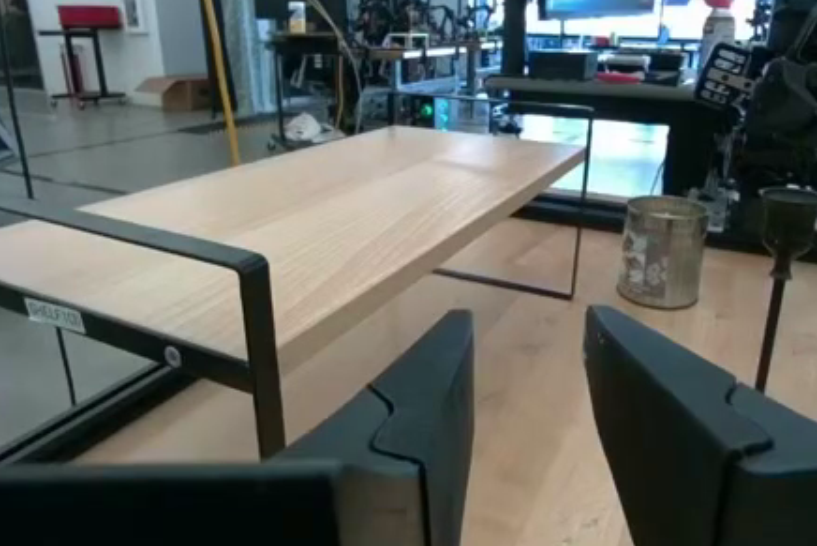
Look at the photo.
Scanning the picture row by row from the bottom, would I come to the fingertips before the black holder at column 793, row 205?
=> Yes.
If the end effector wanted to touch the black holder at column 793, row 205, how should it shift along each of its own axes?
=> Right 151 mm, down 39 mm, forward 188 mm.
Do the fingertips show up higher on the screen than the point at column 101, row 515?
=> Yes.
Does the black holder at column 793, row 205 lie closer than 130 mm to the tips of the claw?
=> No.
